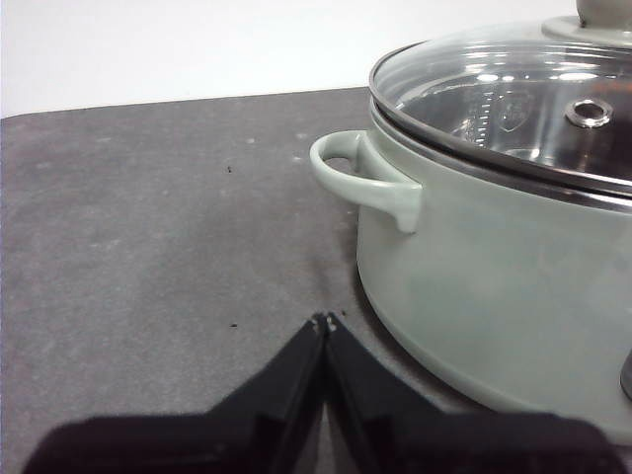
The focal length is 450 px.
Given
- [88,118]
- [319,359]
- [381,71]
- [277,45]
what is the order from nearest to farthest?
1. [319,359]
2. [381,71]
3. [88,118]
4. [277,45]

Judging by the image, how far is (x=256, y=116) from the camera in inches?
25.33

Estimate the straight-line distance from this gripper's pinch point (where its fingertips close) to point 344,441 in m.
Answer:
0.043

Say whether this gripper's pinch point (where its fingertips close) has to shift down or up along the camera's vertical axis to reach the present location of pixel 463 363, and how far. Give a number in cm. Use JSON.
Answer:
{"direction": "down", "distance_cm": 3.6}

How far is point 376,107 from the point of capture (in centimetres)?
22.6

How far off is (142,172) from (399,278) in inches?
14.68

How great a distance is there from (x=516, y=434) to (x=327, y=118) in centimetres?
60.6

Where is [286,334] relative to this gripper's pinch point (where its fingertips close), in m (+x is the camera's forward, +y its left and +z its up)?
(0.161, 0.024, -0.037)

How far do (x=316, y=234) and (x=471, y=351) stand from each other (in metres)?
0.197

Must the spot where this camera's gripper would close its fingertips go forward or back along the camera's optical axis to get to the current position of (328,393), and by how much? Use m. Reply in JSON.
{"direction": "back", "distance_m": 0.022}

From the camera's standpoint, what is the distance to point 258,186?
0.465m

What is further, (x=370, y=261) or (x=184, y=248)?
(x=184, y=248)

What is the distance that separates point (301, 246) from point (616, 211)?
0.829 ft

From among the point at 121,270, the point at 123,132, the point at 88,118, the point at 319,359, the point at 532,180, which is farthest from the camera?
the point at 88,118

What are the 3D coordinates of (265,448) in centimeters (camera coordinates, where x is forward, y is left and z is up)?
(6.1, 0.8, -2.9)

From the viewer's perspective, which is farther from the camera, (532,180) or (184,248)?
(184,248)

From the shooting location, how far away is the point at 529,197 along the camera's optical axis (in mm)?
163

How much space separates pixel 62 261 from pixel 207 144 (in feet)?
0.811

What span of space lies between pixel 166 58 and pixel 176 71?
0.073 feet

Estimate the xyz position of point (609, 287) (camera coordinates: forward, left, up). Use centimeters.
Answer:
(16.6, -10.6, -1.9)

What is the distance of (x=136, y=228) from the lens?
404 mm

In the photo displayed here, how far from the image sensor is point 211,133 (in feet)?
1.947

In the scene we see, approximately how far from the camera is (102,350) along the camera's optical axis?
287 mm

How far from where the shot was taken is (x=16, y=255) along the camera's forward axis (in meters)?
0.374

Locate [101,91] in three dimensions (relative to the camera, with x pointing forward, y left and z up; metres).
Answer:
(0.689, 0.340, 0.224)

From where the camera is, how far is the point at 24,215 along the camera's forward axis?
42.7cm
